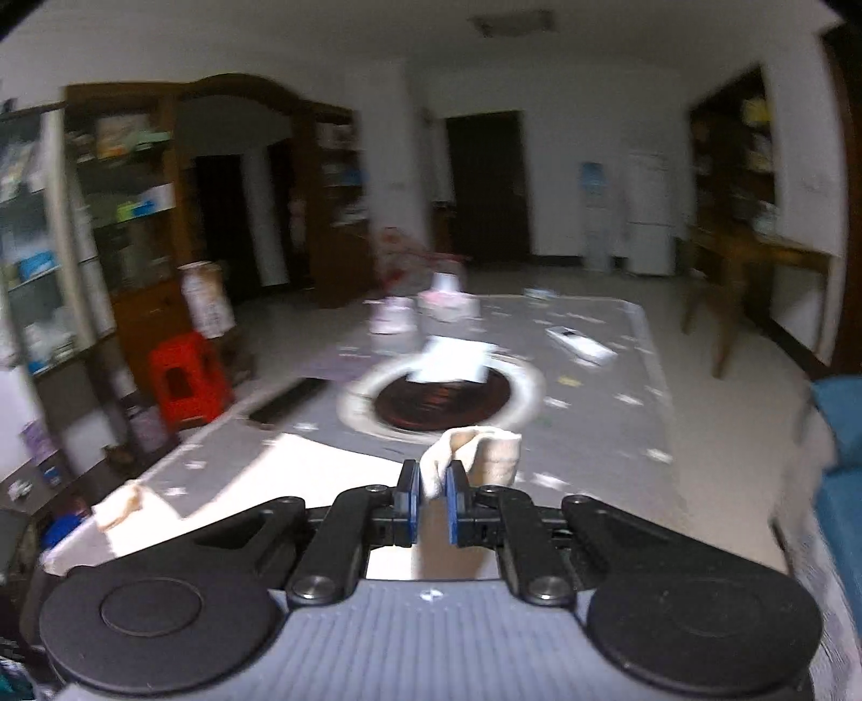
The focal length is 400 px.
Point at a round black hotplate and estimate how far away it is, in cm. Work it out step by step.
Location: (432, 407)
Edge pixels: (374, 406), (509, 397)
Apparent size = sqrt((509 - 374)^2 + (406 - 397)^2) = 135 px
Real size: about 21.0 cm
Distance from the camera = focal length * real size / apparent size = 400 * 21.0 / 135 = 62.2 cm
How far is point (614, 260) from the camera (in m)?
4.345
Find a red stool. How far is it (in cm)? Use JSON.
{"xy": [189, 385], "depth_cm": 184.5}
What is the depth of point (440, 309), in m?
0.954
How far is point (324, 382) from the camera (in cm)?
70.0
